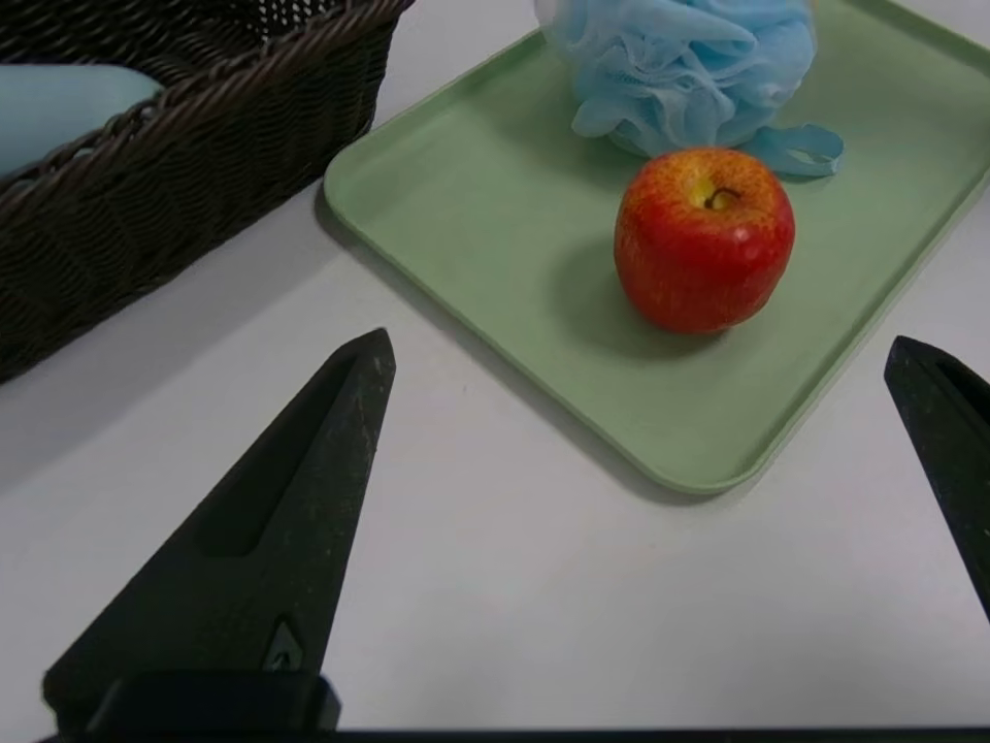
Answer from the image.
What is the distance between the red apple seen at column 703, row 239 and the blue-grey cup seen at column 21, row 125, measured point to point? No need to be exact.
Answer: It comes to 11 inches.
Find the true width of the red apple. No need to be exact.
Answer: Roughly 3 inches.
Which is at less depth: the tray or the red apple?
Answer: Looks like the red apple.
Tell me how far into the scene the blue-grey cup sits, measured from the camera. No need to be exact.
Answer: It's about 10 inches away.
